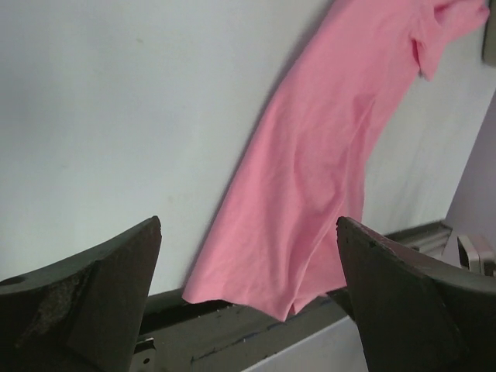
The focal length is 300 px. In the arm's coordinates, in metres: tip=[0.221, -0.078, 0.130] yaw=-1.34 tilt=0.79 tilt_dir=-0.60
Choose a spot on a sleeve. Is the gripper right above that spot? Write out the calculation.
Sleeve: at (445, 19)
Where the gripper would land: (159, 166)
Offset right in the image ≈ 0.414 m
Offset up in the image ≈ 0.129 m
Image right, in the arm's axes = (cos(yaw), sin(yaw)) = (cos(-1.34), sin(-1.34)) = (0.229, -0.973)
Image up, in the arm's axes = (-sin(yaw), cos(yaw)) = (0.973, 0.229)
Move = offset right × image right + offset up × image up = 0.414 × (0.229, -0.973) + 0.129 × (0.973, 0.229) = (0.220, -0.373) m
New position = tip + move = (0.221, -0.078) + (0.220, -0.373) = (0.441, -0.451) m
Length of the move = √(0.220² + (-0.373)²) = 0.433 m
Lined up (within 0.02 m)? 0.433 ≥ 0.02, so no
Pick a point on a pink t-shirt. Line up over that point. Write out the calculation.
Pink t-shirt: at (269, 257)
Where the gripper would land: (159, 166)
Offset right in the image ≈ 0.101 m
Offset up in the image ≈ -0.119 m
Image right, in the arm's axes = (cos(yaw), sin(yaw)) = (cos(-1.34), sin(-1.34)) = (0.229, -0.973)
Image up, in the arm's axes = (-sin(yaw), cos(yaw)) = (0.973, 0.229)
Move = offset right × image right + offset up × image up = 0.101 × (0.229, -0.973) + (-0.119) × (0.973, 0.229) = (-0.093, -0.126) m
New position = tip + move = (0.221, -0.078) + (-0.093, -0.126) = (0.128, -0.204) m
Length of the move = √((-0.093)² + (-0.126)²) = 0.157 m
Lined up before the move (within 0.02 m)? 0.157 ≥ 0.02, so no
